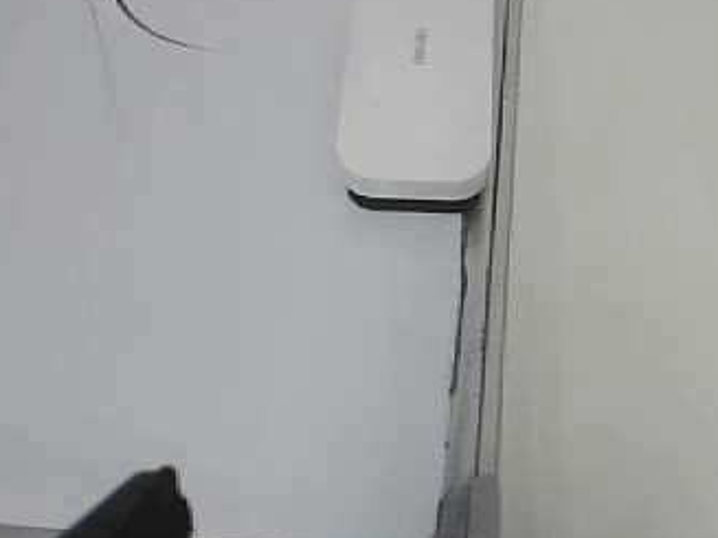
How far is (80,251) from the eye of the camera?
16.55 inches

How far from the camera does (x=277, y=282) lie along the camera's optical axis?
15.99 inches

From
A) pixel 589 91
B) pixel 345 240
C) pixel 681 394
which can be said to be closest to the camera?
pixel 681 394

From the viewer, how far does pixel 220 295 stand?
40.4cm

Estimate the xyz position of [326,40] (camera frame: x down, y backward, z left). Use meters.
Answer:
(-0.103, -0.496, 0.014)

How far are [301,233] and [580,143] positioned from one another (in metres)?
0.128

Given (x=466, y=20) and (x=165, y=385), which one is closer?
(x=165, y=385)

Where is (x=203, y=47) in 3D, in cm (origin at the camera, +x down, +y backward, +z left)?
(-9.8, -49.6, 6.8)

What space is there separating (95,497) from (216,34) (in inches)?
9.16

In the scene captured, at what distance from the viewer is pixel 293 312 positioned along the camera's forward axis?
0.396 metres

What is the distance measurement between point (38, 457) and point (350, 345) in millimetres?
108

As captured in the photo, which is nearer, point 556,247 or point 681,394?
point 681,394

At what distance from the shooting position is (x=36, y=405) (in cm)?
37.7

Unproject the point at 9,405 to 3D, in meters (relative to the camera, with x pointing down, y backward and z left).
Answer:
(0.046, -0.378, 0.117)

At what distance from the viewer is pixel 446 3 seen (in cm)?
49.8

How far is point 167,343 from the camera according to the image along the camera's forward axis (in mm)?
391

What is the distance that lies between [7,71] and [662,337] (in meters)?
0.300

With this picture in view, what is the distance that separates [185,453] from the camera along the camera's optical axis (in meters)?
0.362

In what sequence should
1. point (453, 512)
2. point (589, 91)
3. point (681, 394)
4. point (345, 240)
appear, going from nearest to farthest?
1. point (453, 512)
2. point (681, 394)
3. point (345, 240)
4. point (589, 91)

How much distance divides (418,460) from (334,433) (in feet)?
0.099

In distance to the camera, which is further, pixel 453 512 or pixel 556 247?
pixel 556 247

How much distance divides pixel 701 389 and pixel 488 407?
0.079 meters

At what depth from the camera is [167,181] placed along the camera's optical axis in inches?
17.41
